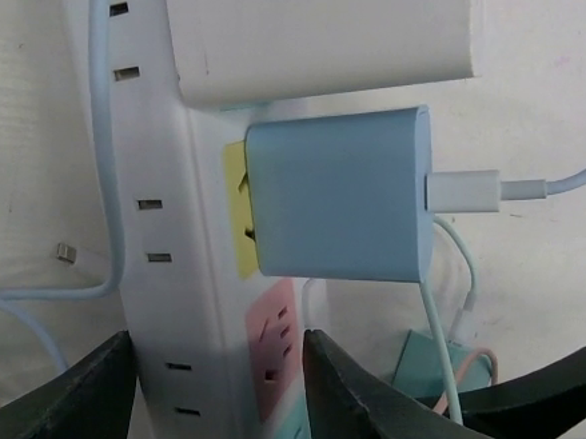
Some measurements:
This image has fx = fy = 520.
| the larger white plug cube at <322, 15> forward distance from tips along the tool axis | 11mm |
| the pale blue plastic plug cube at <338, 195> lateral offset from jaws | Right by 29mm |
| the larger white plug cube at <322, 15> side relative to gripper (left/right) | Right |
